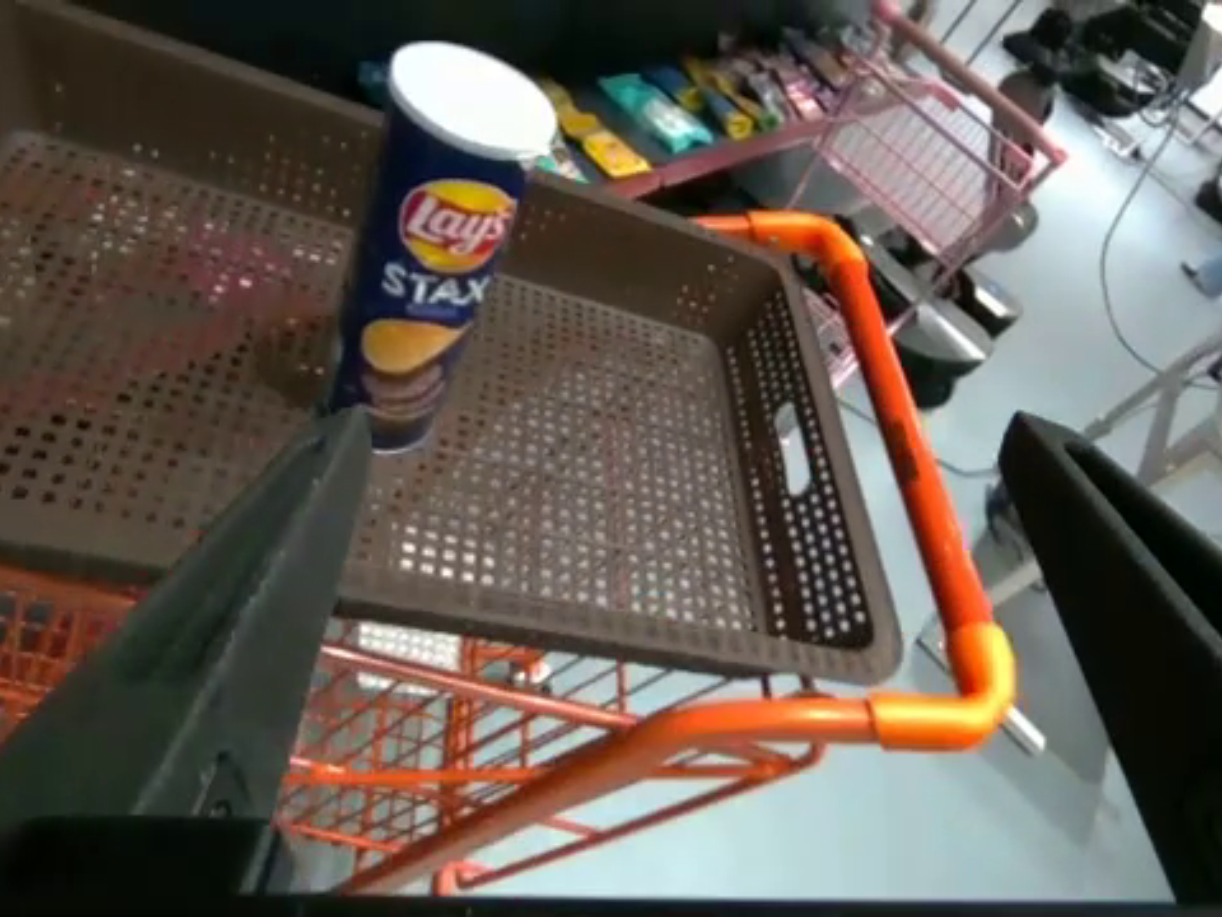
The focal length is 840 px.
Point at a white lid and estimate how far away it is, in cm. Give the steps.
Pixel: (474, 103)
Opposite edges: (393, 60), (550, 139)
Span in the image = √((550 − 393)² + (139 − 60)²) = 176 px
Real span ≈ 7.0 cm
Depth = focal length × real span / span in the image = 840 × 7.0 / 176 = 33.4 cm
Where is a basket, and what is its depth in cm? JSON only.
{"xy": [85, 258], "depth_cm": 47.1}
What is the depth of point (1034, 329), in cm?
292.1
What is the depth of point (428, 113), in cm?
33.4
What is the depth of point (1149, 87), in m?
1.851
